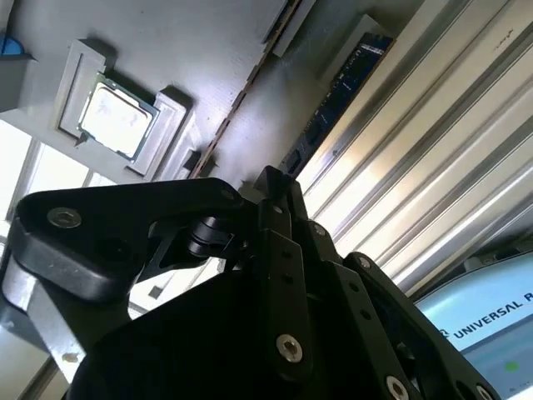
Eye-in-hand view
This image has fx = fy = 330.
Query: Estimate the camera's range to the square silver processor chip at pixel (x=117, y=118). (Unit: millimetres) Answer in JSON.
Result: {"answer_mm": 182}
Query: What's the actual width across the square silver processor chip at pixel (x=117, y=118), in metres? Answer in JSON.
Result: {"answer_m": 0.036}
